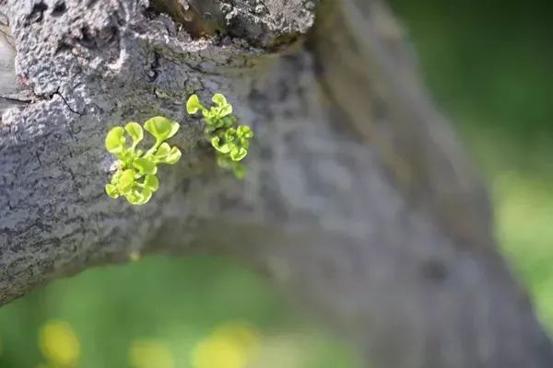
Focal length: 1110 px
* **grip width for the green sprout at <140, 161>:** 23 millimetres
* **measured depth of the green sprout at <140, 161>:** 367 millimetres
